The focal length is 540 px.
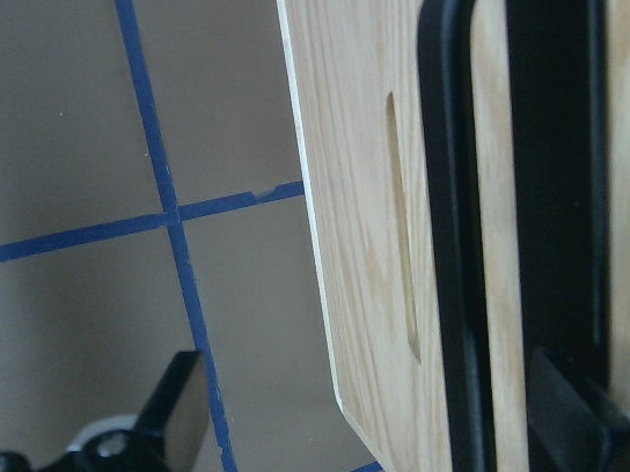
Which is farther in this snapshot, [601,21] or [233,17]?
[233,17]

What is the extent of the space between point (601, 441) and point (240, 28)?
27.3cm

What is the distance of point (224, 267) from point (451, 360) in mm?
211

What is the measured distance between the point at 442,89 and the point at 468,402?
0.254 ft

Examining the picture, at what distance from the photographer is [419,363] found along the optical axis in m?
0.240

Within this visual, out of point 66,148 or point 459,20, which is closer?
point 459,20

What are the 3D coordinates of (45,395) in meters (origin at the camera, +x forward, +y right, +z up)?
(0.315, -0.154, -0.091)

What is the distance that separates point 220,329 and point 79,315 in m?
0.081

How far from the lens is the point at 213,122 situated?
0.312 meters

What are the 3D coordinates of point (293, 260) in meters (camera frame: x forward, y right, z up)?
(0.344, -0.013, -0.016)

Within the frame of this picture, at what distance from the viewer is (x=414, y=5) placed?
0.186 metres

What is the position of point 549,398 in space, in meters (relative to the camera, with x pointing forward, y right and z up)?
(0.130, 0.057, -0.040)

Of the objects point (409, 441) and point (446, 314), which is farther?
point (409, 441)

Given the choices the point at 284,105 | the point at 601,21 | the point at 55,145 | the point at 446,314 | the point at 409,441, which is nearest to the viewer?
the point at 601,21

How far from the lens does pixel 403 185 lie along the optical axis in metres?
0.220

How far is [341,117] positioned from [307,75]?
4.3 cm

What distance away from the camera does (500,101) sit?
5.69 inches

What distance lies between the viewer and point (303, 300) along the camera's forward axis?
0.352 metres

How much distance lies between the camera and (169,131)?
306mm

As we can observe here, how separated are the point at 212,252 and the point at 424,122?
22.2cm

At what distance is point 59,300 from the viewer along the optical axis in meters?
0.307

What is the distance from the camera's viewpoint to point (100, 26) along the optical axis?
0.936 ft

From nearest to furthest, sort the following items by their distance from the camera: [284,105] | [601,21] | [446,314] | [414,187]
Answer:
[601,21] < [446,314] < [414,187] < [284,105]
